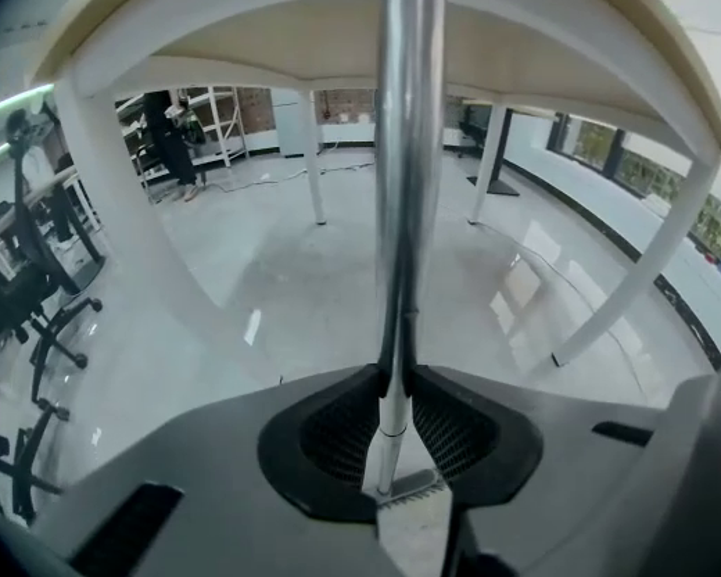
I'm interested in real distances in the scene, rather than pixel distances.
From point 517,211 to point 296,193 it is 1.67 m.
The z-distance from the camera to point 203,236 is 1.11 m.
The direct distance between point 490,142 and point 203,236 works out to 1.67 m.
